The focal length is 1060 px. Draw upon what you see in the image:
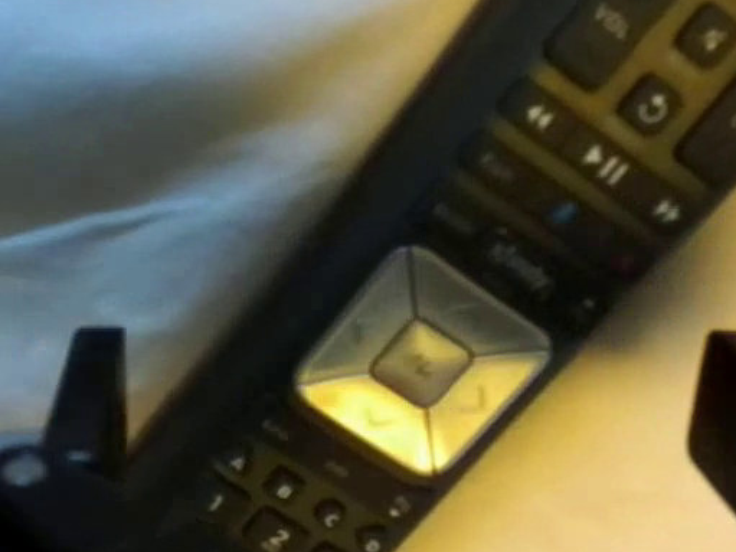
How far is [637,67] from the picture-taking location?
6.82 inches

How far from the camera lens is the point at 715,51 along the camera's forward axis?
0.571 feet

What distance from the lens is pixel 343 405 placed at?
188mm

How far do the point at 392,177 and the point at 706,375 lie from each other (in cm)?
5.6

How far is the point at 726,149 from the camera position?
18.0 centimetres

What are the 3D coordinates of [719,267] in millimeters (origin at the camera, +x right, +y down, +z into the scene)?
(61, -2, 200)

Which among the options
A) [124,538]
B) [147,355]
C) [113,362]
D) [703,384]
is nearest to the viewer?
[124,538]

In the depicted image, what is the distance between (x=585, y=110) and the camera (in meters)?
0.175

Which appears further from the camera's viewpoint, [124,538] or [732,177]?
[732,177]

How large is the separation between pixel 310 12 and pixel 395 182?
32 mm

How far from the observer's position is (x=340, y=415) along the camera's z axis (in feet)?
0.617

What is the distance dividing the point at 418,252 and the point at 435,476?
4.3 centimetres

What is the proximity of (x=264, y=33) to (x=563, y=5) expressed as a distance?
47 mm

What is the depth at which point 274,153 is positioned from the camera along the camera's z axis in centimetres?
18.2

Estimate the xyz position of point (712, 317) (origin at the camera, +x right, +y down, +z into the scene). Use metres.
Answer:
(0.061, 0.007, 0.203)

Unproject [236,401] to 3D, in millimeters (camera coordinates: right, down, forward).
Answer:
(-23, 22, 187)

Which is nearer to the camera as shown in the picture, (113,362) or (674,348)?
(113,362)

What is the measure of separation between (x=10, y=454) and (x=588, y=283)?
107mm

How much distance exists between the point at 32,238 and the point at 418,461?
0.080m

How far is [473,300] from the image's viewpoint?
18.3 cm

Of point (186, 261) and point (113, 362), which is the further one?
point (186, 261)

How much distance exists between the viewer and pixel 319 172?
18.4 cm

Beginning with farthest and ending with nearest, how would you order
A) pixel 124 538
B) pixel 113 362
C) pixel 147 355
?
pixel 147 355, pixel 113 362, pixel 124 538
